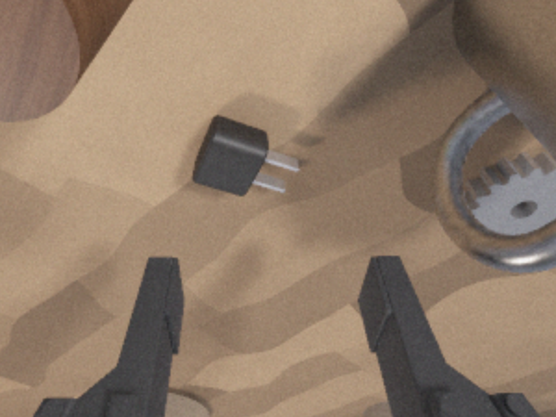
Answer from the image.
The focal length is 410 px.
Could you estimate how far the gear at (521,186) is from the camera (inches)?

Close to 7.2 inches.

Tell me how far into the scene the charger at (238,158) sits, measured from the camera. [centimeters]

15.4 centimeters or so.

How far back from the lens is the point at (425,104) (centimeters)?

Roughly 16.3 centimeters.

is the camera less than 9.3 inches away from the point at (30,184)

yes

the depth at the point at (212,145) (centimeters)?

The camera is 14.9 centimeters from the point at (212,145).

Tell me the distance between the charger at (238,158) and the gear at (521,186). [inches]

Approximately 4.8 inches.

